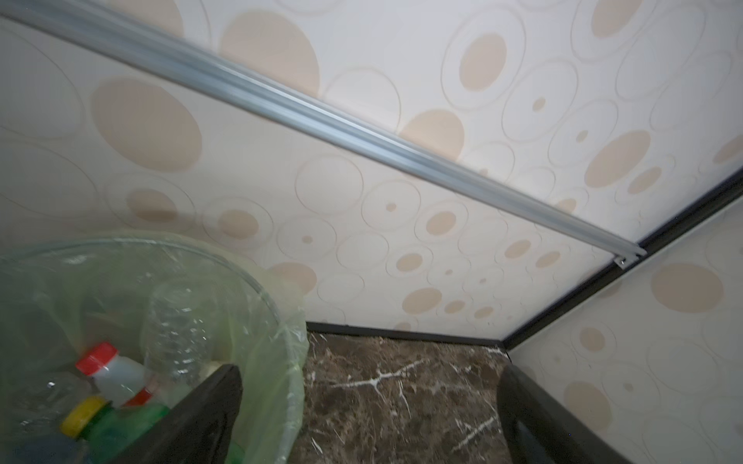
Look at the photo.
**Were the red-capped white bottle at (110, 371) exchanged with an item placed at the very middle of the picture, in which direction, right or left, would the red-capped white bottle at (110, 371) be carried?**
right

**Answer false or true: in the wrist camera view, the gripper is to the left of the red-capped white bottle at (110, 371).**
false

